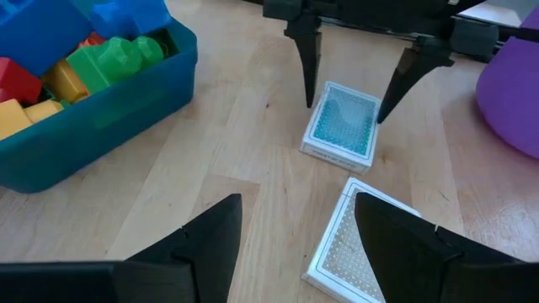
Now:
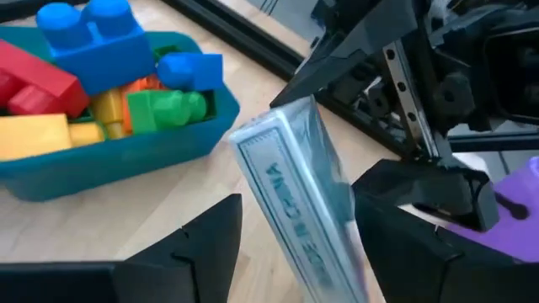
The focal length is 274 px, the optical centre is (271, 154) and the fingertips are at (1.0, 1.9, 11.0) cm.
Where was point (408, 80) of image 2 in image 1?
out of view
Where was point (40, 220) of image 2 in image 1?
[50, 205]
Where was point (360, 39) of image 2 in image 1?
out of view
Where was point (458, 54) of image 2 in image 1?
out of view
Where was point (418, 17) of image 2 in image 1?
out of view
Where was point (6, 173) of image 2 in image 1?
out of view
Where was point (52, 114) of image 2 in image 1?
[3, 103]
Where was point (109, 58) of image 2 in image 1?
[32, 27]
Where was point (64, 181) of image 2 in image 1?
[50, 164]
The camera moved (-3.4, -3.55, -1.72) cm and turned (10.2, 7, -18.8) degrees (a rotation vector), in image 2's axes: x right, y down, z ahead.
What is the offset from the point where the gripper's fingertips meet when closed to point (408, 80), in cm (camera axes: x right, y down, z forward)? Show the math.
Same point in image 1: out of view, so can't triangulate
Depth by eye ≈ 15.9 cm
Right of the camera = (x - centre x) * depth / focal length = (408 - 271) * 15.9 / 274 = 8.0 cm
Down from the camera = (y - centre y) * depth / focal length = (80 - 154) * 15.9 / 274 = -4.3 cm
Offset = (right, down, depth) - fingertips = (8.0, -4.3, 15.9) - (1.0, 1.9, 11.0) = (7.0, -6.2, 4.9) cm
Is that point where the fingertips would close? no
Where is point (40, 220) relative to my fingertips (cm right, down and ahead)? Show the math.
Same point in image 1: (50, 205)
Lens distortion: small
Corrected for the turn = (50, 205) rotated by (-10.2, -7, 18.8) degrees = (-33, 173)
Disparity in x = -33 - 40 = -73 px
Pixels from centre = -33 - 271 = -304 px
Depth = (focal length * move right - pixels from centre * move ahead) / disparity = (274 * (-3.4) - (-304) * (-1.72)) / (-73) = (-931.6 - 522.88) / (-73) = -1454.48 / (-73) = 19.9 cm
Right of the camera ≈ -17.0 cm
Down from the camera ≈ 4.9 cm
Offset = (right, down, depth) - fingertips = (-17.0, 4.9, 19.9) - (1.0, 1.9, 11.0) = (-18.0, 3.0, 8.9) cm
Is that point where the fingertips would close? no
